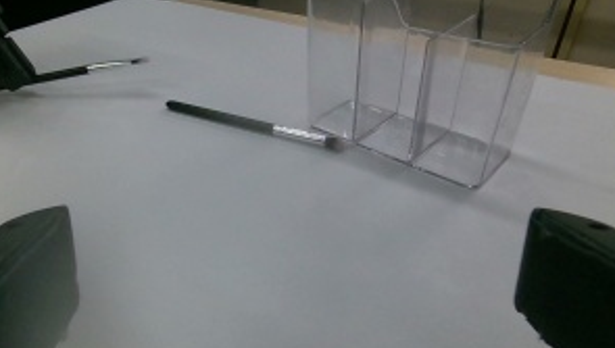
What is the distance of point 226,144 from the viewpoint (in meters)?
0.32

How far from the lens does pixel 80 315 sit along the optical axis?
0.20 m

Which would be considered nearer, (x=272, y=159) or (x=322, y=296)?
(x=322, y=296)

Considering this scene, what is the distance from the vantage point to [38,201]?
0.26 m

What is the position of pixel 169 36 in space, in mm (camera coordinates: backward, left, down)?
(-513, 159, -159)

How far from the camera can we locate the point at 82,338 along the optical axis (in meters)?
0.19

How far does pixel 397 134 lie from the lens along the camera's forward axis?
290mm

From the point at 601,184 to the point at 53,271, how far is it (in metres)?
0.30

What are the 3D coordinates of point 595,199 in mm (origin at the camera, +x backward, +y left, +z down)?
(-270, -158, 14)

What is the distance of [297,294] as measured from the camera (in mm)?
209

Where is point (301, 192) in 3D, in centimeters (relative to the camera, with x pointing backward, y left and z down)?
(-27.3, 0.4, 1.1)

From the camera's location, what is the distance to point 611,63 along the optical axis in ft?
4.50

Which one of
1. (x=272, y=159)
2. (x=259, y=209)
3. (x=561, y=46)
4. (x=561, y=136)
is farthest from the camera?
(x=561, y=46)

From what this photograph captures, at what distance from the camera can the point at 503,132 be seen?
0.876 ft

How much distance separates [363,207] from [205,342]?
0.12 metres

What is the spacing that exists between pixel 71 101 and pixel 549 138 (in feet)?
1.22

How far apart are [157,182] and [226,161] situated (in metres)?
0.05

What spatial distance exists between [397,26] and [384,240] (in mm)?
117

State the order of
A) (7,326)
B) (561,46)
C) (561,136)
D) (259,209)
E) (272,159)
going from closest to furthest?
(7,326), (259,209), (272,159), (561,136), (561,46)

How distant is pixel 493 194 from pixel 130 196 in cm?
21.5

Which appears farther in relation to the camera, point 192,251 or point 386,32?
point 386,32

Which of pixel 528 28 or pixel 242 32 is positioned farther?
pixel 242 32

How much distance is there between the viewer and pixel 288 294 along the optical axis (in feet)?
0.69
